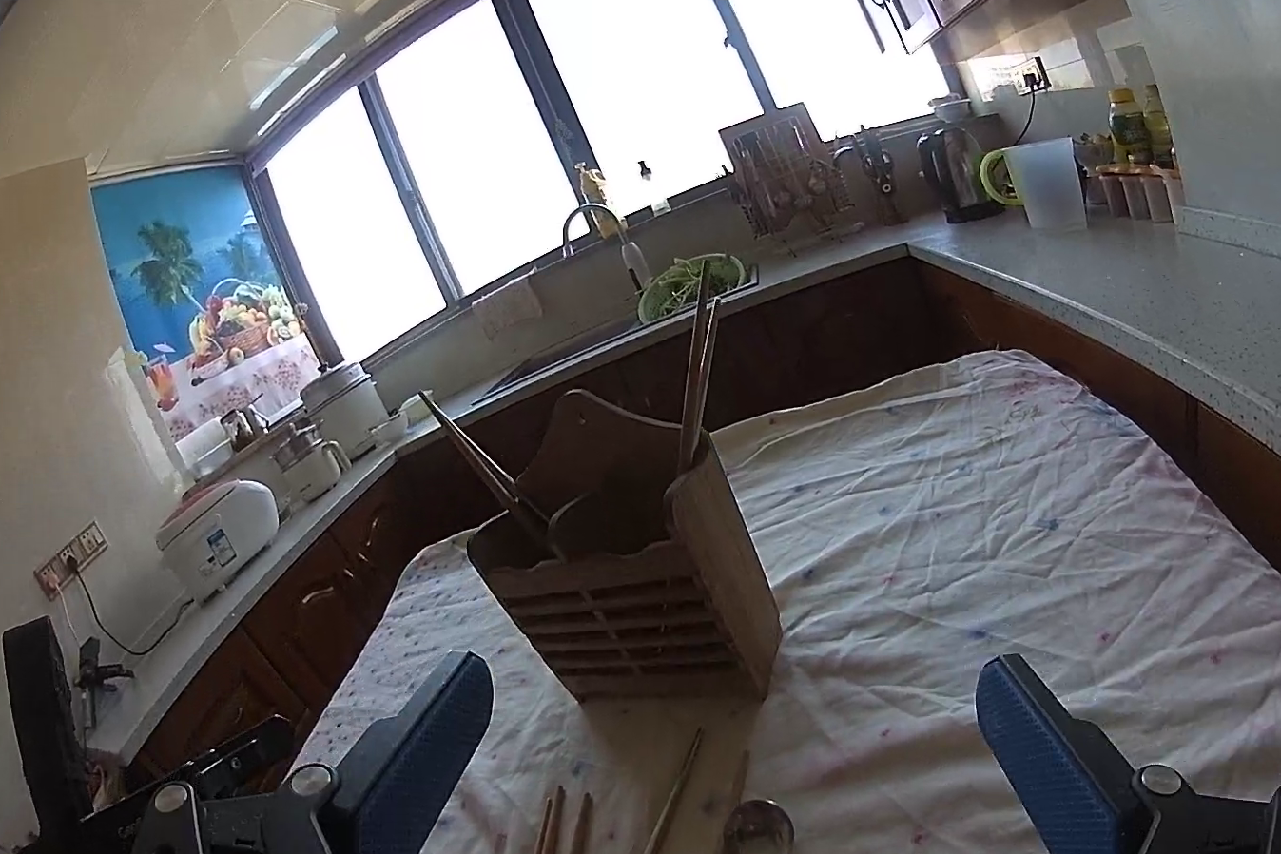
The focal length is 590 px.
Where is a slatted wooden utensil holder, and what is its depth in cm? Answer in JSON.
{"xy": [647, 595], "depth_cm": 29.9}
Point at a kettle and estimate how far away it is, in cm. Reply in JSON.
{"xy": [947, 153], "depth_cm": 110.2}
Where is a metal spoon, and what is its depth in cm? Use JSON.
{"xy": [757, 831], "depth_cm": 22.9}
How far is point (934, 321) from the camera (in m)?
1.184
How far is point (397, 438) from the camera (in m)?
1.563
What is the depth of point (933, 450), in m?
0.478
